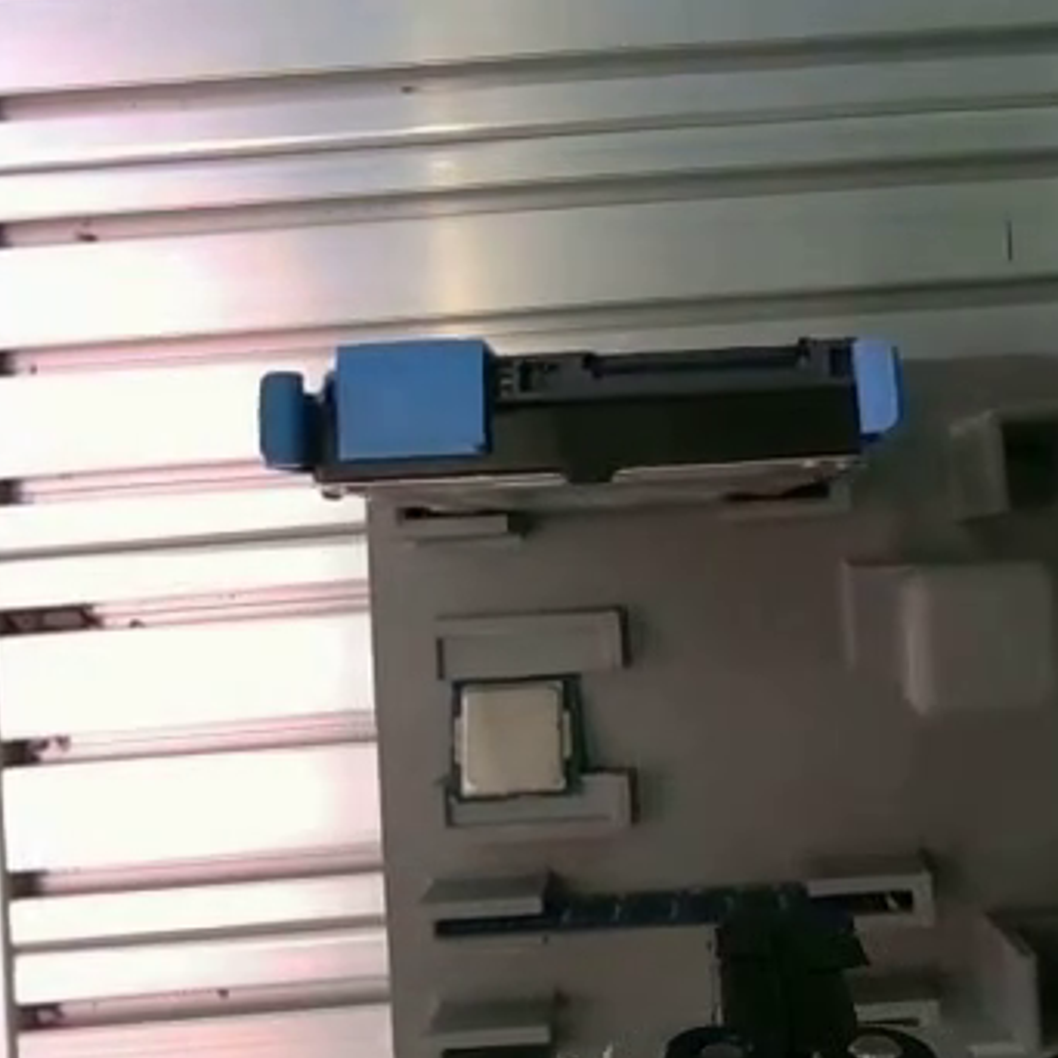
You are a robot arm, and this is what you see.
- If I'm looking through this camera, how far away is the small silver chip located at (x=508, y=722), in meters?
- 0.359 m
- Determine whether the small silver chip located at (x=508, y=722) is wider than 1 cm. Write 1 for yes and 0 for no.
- 1
